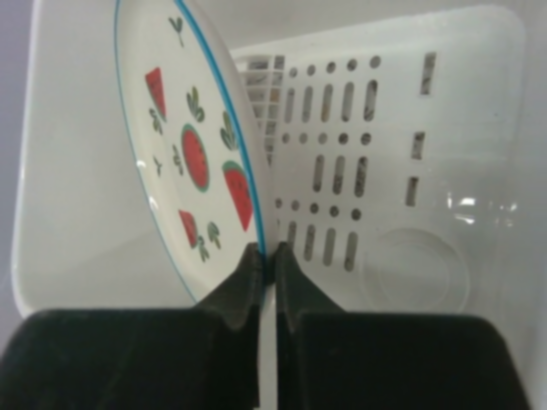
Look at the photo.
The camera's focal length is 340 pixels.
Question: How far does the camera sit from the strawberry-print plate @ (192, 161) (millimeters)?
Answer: 202mm.

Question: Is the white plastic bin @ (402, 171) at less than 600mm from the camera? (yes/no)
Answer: Yes.

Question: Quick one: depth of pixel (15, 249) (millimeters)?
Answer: 261mm.

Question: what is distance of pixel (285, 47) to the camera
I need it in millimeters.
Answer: 288mm.

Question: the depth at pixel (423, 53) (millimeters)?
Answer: 229mm.

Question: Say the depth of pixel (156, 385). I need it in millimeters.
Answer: 30mm.

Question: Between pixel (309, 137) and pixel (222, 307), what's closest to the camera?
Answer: Pixel (222, 307).

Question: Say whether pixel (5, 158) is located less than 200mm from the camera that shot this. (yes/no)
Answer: No.

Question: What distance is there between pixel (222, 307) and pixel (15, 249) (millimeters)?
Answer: 263mm.

